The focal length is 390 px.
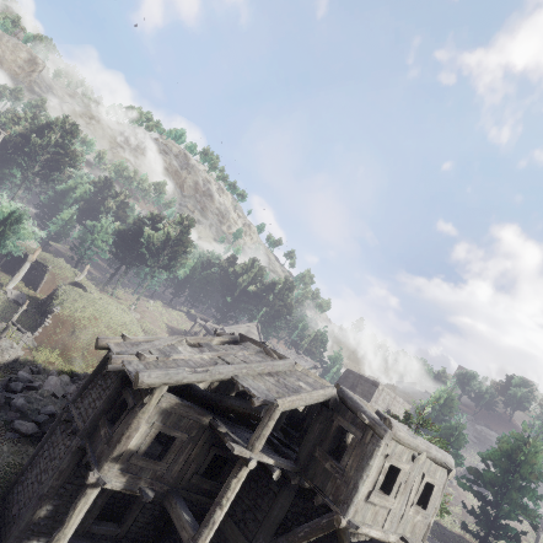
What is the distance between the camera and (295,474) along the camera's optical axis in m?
12.1

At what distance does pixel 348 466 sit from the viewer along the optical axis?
11.5 m

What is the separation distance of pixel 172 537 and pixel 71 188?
59968 millimetres

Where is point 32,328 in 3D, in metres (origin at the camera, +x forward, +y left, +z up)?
(29.10, 17.70, -4.39)

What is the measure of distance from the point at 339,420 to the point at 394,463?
204 cm

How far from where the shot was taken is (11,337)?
26111 mm

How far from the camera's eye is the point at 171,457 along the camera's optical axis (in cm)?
1278

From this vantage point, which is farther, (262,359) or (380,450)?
(262,359)

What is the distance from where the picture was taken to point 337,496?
36.8ft

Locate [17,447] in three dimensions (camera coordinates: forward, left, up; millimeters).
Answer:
(17582, 11572, -8132)

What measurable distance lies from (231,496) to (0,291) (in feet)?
103

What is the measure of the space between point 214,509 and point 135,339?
7.77 metres

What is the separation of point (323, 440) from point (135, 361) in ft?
22.9

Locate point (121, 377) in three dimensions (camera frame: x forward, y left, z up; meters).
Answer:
(13.77, 5.33, -3.84)

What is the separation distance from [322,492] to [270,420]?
9.07 ft

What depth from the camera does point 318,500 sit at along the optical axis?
11423 millimetres

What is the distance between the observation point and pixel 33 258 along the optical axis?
3536 centimetres

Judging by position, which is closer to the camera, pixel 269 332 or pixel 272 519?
pixel 272 519

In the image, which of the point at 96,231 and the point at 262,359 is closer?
the point at 262,359

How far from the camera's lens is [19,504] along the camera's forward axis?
13.5 m

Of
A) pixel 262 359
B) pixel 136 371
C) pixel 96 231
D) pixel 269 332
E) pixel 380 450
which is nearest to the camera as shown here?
pixel 380 450

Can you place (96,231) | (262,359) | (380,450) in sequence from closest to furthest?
(380,450), (262,359), (96,231)

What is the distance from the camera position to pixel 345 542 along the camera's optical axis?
39.9ft
